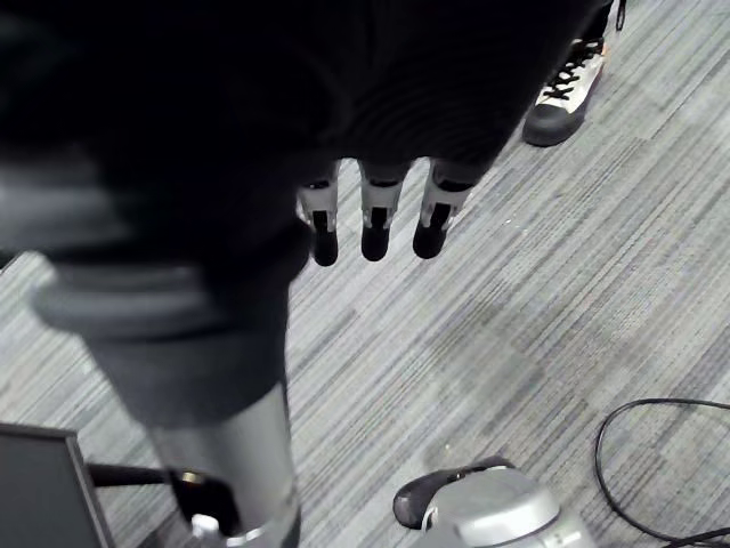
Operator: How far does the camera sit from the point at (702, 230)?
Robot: 21.0 inches
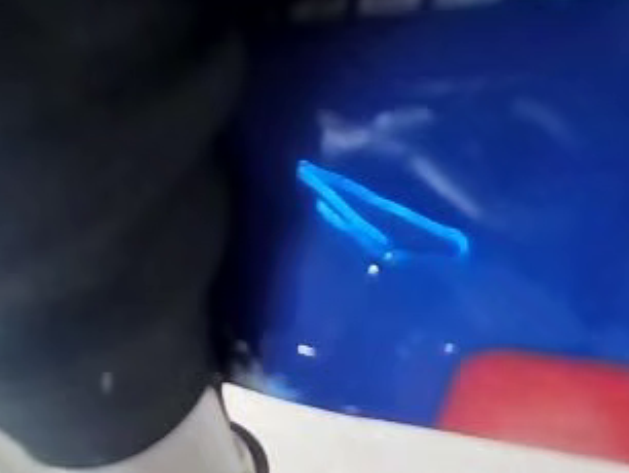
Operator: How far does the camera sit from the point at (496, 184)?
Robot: 2.5 inches
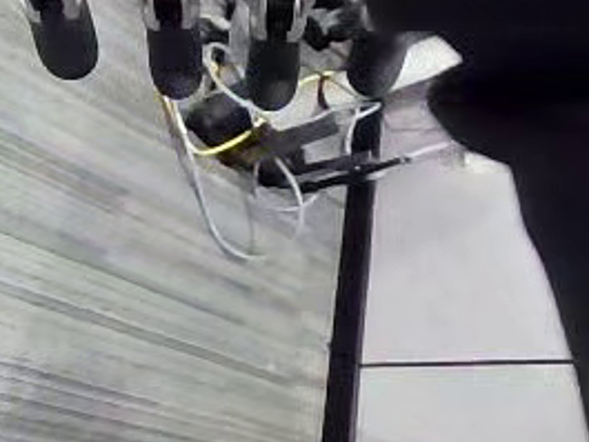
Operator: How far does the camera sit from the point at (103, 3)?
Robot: 29.8 inches
